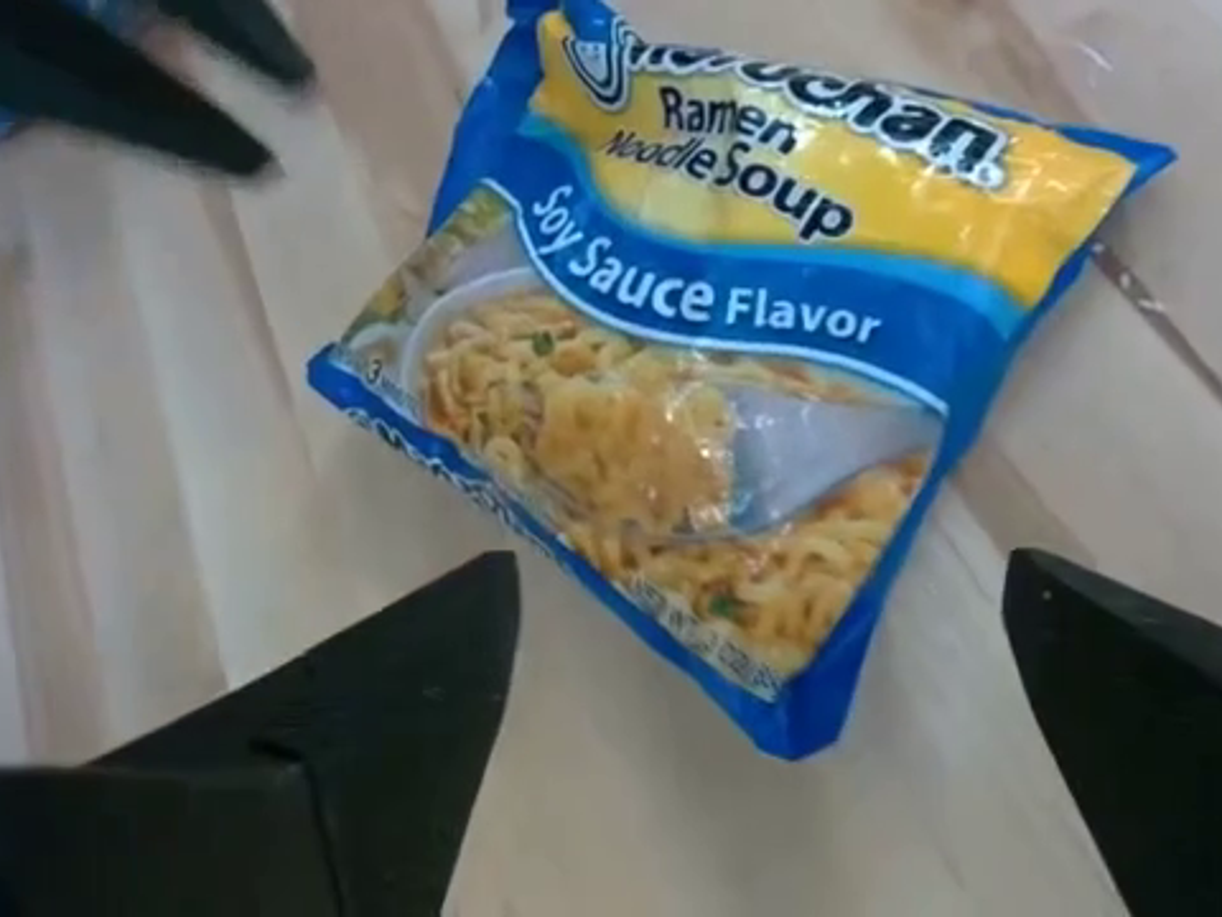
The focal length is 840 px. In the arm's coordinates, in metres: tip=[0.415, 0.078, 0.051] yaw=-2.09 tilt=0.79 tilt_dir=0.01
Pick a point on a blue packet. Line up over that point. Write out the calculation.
Blue packet: pixel (721, 419)
Spot straight below the gripper: (840, 613)
Error right in the picture ≈ -0.016 m
Error up in the picture ≈ 0.031 m
Picture right, in the arm's axes = (cos(yaw), sin(yaw)) = (cos(-2.09), sin(-2.09)) = (-0.496, -0.868)
Picture up, in the arm's axes = (-sin(yaw), cos(yaw)) = (0.868, -0.496)
Move = error right × picture right + error up × picture up = -0.016 × (-0.496, -0.868) + 0.031 × (0.868, -0.496) = (0.035, -0.001) m
Goal = tip + move = (0.415, 0.078) + (0.035, -0.001) = (0.450, 0.077) m
Length of the move = √(0.035² + (-0.001)²) = 0.035 m
Lined up already (within 0.02 m)? 0.035 ≥ 0.02, so no
